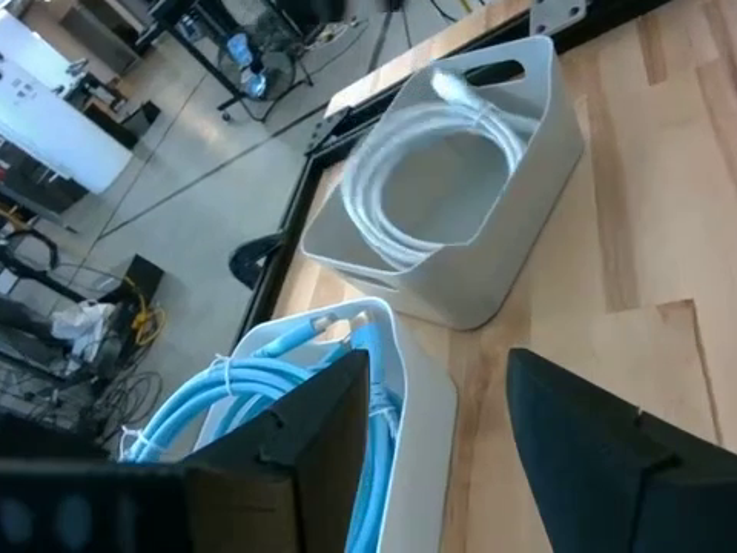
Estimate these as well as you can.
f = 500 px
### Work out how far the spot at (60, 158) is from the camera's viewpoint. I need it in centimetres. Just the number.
488.0

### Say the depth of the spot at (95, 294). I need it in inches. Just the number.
124.0

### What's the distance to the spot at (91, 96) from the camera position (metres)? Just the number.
5.260

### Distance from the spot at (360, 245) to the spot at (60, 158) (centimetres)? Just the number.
549.5

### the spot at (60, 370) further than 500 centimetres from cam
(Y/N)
N

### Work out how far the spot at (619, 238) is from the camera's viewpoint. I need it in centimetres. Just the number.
29.5

